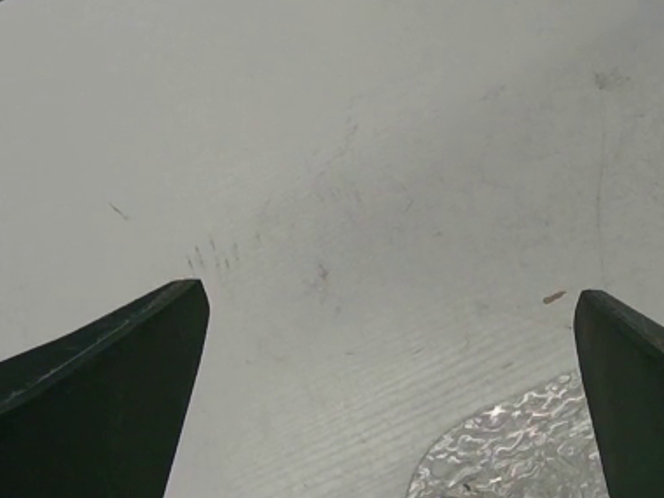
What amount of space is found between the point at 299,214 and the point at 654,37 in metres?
0.228

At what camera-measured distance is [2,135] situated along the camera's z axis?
0.461 meters

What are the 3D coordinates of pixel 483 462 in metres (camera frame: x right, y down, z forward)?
(0.075, 0.105, 0.335)

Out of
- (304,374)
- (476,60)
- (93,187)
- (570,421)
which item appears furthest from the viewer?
(93,187)

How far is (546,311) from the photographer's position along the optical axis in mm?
347

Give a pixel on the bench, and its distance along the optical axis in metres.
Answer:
(381,58), 0.410 metres

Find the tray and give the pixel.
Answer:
(591, 444)

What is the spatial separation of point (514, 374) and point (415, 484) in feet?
0.241

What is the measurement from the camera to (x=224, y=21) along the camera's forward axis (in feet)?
1.458

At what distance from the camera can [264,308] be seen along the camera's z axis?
38.5 cm

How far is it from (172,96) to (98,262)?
0.111m

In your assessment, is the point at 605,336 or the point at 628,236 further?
the point at 628,236

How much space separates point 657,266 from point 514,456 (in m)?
0.122

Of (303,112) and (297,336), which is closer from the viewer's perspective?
(297,336)

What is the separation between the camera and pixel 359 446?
1.159ft

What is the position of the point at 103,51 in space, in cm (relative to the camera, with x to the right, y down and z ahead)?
(-14.7, -12.9, 46.0)

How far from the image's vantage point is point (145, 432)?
0.409 feet

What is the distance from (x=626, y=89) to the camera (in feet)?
1.206

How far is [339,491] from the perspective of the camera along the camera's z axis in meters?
0.350
